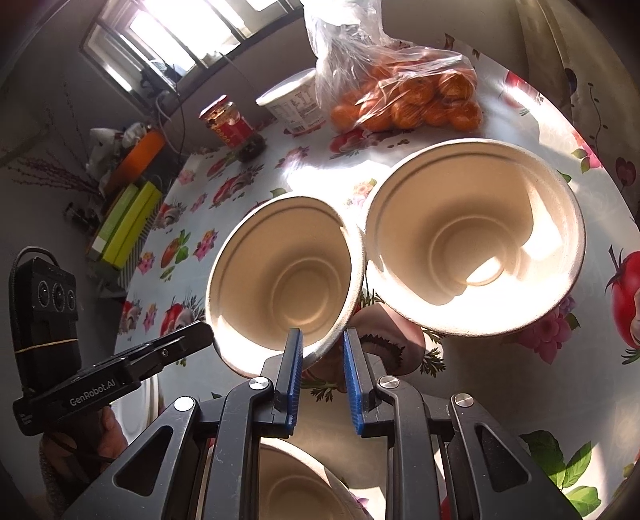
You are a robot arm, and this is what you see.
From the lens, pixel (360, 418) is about 7 cm away.
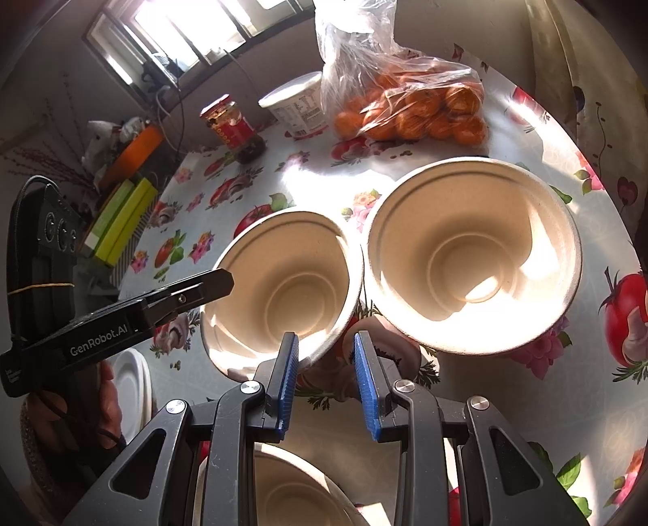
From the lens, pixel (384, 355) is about 16 cm away.
